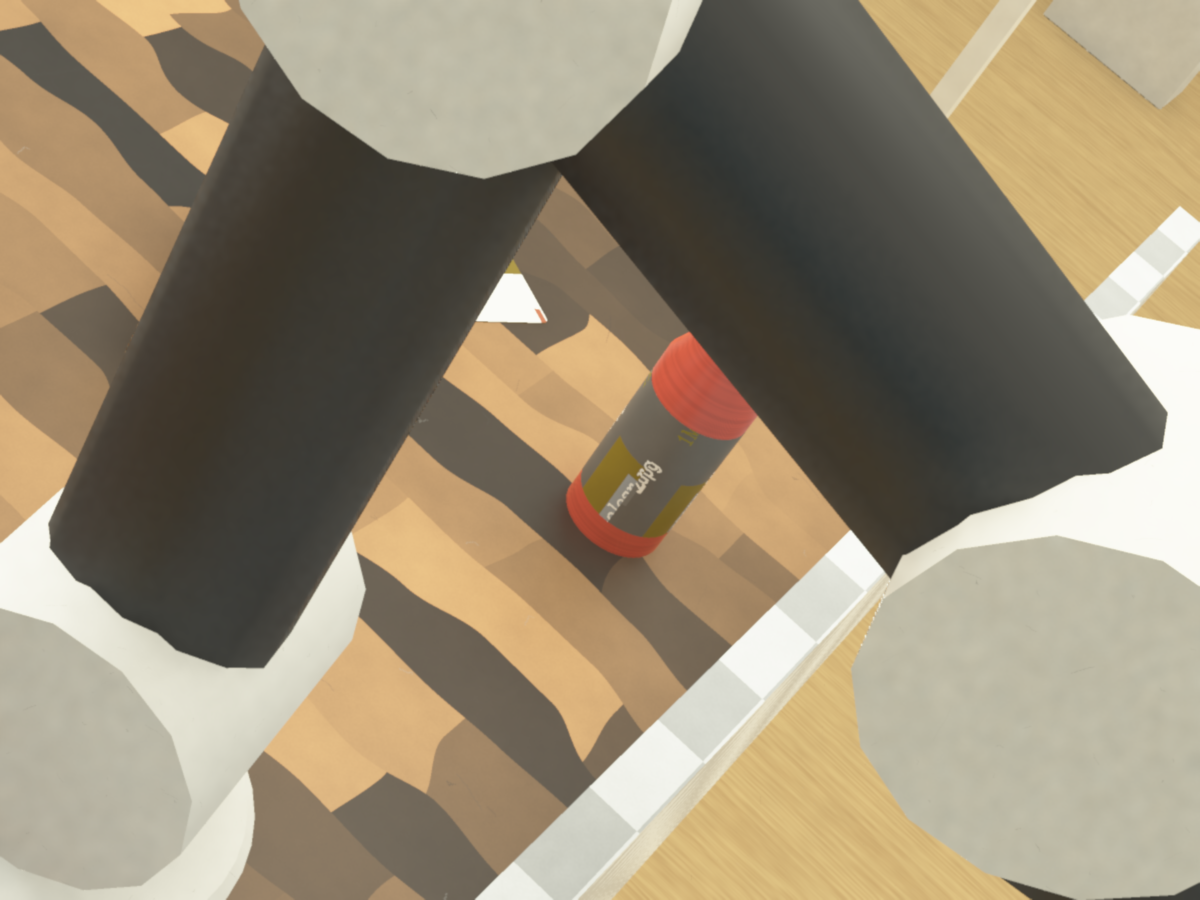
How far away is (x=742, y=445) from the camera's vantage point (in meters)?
1.055

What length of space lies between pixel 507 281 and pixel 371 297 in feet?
1.832

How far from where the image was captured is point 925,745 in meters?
0.488

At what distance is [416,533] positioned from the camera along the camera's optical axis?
89.3 centimetres

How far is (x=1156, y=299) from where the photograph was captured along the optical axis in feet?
10.871

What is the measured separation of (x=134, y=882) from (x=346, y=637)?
109 mm

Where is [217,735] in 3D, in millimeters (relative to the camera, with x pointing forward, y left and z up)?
(590, 111, -83)

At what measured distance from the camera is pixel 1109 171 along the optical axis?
3.571 m

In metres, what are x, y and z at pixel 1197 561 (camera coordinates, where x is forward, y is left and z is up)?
(0.447, -0.131, -0.024)

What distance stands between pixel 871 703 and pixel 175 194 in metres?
0.582

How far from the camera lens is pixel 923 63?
350.3 centimetres

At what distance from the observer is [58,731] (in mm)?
584

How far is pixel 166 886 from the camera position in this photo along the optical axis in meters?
0.669

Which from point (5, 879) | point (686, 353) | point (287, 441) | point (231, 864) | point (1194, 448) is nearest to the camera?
point (1194, 448)

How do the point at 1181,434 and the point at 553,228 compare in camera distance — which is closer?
the point at 1181,434

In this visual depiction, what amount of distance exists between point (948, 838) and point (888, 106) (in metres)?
0.179

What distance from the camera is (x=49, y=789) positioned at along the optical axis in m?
0.599

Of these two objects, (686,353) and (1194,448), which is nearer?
(1194,448)

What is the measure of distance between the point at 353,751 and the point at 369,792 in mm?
19

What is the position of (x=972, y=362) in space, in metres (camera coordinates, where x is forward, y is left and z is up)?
(0.459, -0.084, 0.020)

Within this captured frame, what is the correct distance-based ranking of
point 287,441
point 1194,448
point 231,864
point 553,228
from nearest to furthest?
point 1194,448, point 287,441, point 231,864, point 553,228

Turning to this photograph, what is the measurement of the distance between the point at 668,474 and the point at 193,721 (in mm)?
372

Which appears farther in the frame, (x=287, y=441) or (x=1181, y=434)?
(x=287, y=441)
